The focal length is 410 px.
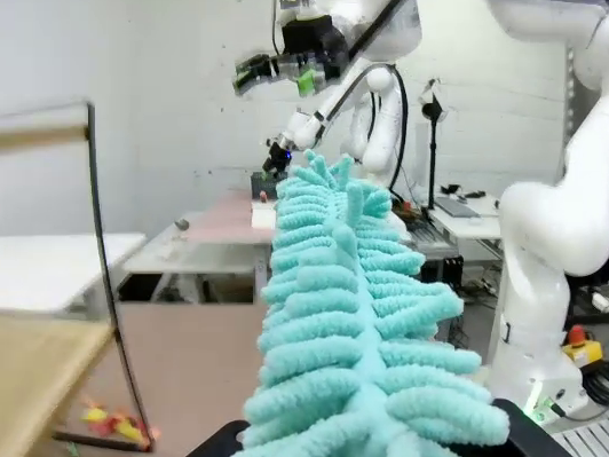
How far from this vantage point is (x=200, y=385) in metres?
0.519

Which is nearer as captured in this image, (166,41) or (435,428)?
(435,428)

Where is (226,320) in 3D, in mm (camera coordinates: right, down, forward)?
(-139, 159, 705)

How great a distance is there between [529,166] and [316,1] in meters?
3.411

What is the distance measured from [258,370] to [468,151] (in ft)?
10.216

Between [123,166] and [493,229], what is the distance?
2487 mm

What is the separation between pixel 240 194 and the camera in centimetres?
236.4

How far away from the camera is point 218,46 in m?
2.976

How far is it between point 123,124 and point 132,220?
28.98 inches

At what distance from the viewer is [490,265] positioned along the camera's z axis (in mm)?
3269

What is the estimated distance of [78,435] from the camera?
402 mm

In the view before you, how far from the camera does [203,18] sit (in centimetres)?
291.4

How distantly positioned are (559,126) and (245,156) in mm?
2794

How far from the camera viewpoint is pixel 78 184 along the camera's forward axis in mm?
2147

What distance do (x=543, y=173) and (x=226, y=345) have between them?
357.0 centimetres

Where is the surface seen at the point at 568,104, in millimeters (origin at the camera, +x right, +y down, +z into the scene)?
(2311, -1155, 3051)

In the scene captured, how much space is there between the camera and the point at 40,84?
167.8cm

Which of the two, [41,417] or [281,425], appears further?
[41,417]

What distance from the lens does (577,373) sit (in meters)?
0.572

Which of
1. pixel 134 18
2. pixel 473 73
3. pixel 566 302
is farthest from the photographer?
pixel 473 73

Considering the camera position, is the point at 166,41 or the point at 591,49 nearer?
the point at 591,49

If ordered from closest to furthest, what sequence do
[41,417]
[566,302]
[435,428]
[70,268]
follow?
[435,428] → [41,417] → [566,302] → [70,268]

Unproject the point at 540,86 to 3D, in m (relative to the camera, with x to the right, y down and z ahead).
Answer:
(2.069, -1.312, 3.125)
